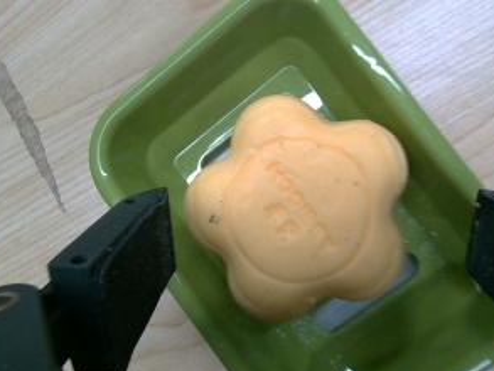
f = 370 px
[request] Is the yellow flower-shaped soap bar under 0.02 m across? True or false?
[reply] False.
[request] In the picture, does the path from the yellow flower-shaped soap bar to the green soap dish at (273, 46) go down or up?
[reply] Up.
